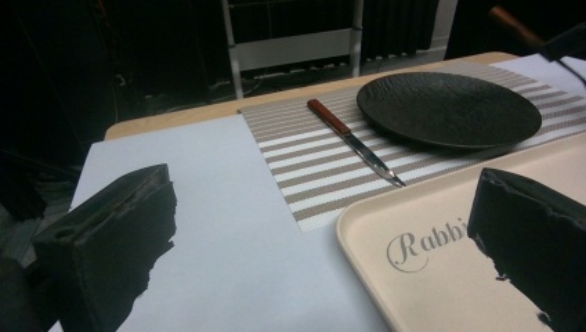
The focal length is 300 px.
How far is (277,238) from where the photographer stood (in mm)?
242

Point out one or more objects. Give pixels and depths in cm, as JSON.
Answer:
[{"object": "beige rabbit-print tray", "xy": [442, 242], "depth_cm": 22.7}, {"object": "black round plate", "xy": [448, 107], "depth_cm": 39.2}, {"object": "knife", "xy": [353, 139], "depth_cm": 34.9}]

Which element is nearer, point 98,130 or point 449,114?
point 449,114

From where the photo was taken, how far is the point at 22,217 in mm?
1188

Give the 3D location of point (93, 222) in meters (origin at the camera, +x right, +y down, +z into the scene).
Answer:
(-0.041, 0.011, 0.061)

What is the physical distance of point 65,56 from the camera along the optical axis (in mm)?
1099

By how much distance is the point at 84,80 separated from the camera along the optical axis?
1186mm

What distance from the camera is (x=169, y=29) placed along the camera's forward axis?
1.526 meters

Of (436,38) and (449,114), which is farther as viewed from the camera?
(436,38)

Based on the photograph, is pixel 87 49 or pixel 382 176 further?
pixel 87 49

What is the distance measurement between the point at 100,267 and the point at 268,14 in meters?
1.994

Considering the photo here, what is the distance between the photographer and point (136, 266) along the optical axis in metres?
0.072

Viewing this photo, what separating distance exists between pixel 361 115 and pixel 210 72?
183.3 centimetres

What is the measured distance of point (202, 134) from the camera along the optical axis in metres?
0.385

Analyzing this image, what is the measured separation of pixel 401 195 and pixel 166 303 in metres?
0.200

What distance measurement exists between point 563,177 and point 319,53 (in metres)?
1.676

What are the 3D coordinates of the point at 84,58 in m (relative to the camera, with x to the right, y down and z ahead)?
(-0.821, -0.425, 1.174)

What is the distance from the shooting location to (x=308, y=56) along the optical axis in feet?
5.878
